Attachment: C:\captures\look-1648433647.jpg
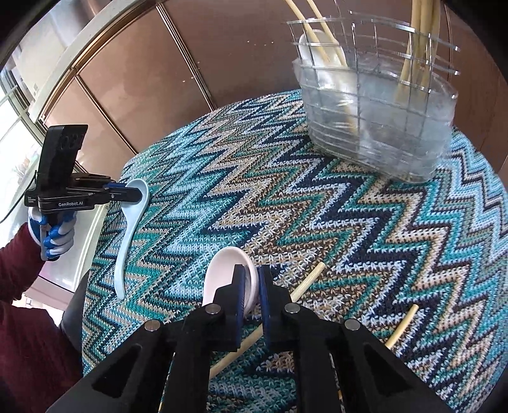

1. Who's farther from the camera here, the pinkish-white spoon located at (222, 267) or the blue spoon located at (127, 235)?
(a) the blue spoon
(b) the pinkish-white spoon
a
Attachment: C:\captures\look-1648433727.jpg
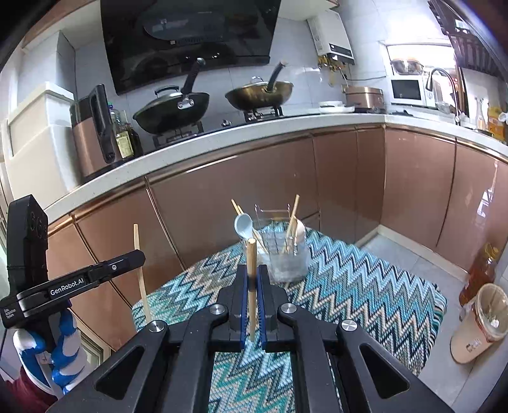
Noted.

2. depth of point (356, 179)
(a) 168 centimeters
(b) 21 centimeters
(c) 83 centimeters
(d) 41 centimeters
c
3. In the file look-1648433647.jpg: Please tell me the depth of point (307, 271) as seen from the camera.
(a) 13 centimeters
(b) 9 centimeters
a
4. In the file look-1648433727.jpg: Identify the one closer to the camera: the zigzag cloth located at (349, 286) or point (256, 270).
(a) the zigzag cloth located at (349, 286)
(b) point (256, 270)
b
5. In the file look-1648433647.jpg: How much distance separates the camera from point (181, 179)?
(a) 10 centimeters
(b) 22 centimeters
b
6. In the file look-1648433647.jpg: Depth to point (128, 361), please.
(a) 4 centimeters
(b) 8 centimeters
a
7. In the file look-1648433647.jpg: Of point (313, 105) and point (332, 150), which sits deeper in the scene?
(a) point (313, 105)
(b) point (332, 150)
b
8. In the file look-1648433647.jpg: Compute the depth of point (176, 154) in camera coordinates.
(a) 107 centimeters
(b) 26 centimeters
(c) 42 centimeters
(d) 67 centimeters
b
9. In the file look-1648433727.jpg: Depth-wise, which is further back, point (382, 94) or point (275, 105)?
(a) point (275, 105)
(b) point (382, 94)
b
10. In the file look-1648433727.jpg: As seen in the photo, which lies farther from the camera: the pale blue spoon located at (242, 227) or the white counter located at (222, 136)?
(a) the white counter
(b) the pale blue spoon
a
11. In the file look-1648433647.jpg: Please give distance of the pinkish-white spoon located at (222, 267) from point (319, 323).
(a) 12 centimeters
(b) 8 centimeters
b
